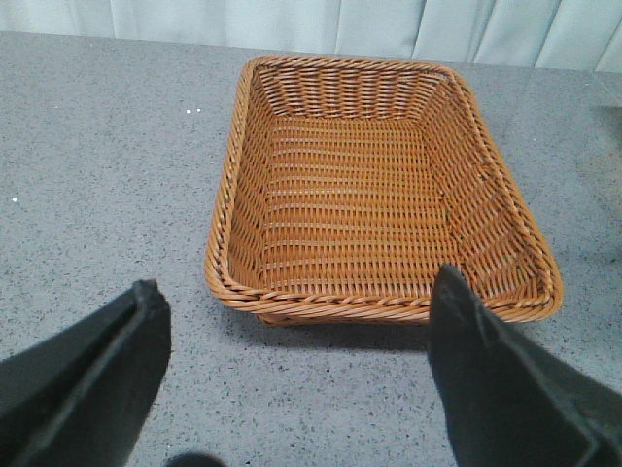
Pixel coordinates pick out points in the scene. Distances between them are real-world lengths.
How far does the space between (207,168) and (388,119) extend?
218 mm

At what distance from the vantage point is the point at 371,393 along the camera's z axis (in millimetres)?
324

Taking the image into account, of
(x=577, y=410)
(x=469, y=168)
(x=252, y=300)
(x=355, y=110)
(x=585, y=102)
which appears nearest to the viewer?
(x=577, y=410)

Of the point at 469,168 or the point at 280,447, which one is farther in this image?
the point at 469,168

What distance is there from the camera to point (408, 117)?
55.8 cm

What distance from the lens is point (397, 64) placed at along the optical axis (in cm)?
53.4

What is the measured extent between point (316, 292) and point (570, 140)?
40.2 cm

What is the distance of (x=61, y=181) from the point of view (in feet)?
1.493

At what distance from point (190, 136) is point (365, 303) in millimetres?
312

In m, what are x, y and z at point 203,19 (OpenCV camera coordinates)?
(-0.150, -0.266, 0.665)

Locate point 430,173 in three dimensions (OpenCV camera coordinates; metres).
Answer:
(0.121, -0.039, 0.487)

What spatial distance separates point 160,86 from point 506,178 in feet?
1.384

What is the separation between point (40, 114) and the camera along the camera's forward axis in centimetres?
53.1

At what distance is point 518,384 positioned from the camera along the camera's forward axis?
7.9 centimetres

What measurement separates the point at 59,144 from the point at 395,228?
1.154 ft

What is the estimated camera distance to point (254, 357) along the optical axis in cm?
33.7

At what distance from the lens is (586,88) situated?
2.234 ft

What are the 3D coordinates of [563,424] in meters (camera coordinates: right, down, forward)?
(0.036, 0.030, 0.068)

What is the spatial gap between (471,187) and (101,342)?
391 mm

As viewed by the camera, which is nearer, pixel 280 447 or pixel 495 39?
pixel 280 447

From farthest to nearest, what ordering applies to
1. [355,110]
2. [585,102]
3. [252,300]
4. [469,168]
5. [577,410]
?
1. [585,102]
2. [355,110]
3. [469,168]
4. [252,300]
5. [577,410]

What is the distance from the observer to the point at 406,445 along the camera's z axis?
11.86 inches
